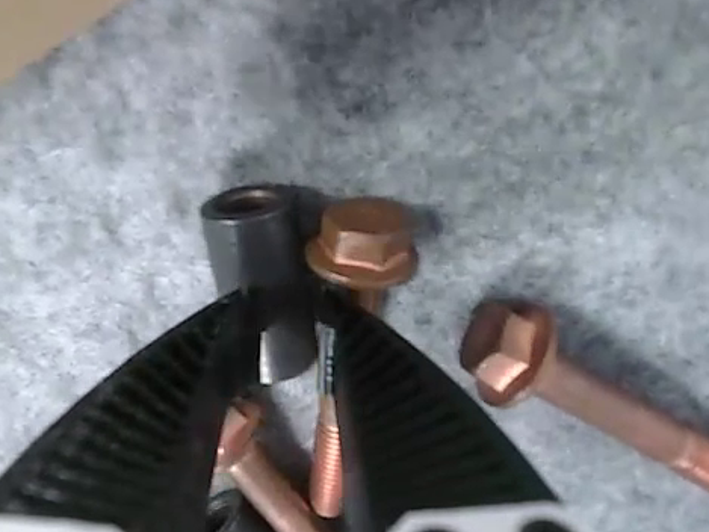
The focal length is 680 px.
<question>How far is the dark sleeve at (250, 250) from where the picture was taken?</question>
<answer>roughly 4.3 inches</answer>
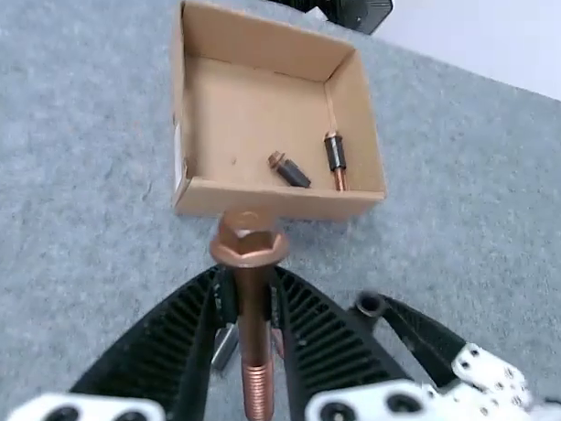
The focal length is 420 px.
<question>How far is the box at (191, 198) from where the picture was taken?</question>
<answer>roughly 13.2 inches</answer>
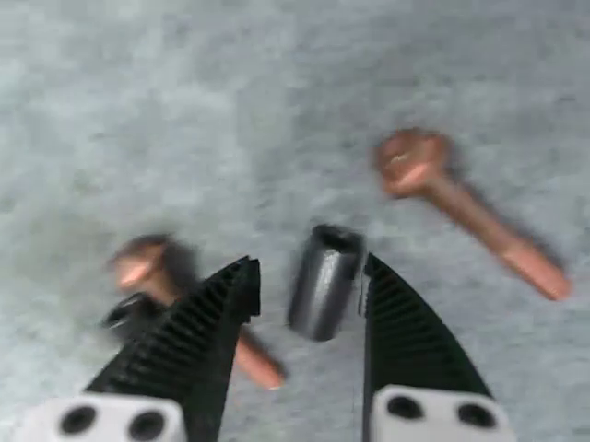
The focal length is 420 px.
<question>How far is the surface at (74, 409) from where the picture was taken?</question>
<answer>roughly 3.0 inches</answer>
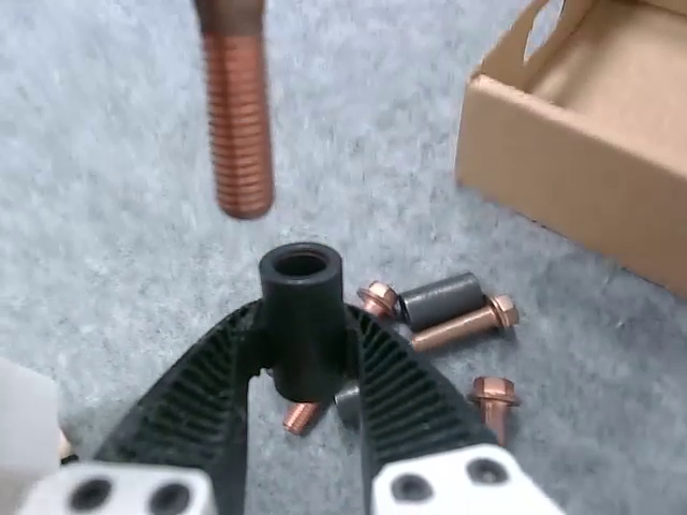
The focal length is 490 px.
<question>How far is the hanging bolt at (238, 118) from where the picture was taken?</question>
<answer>roughly 2.6 inches</answer>
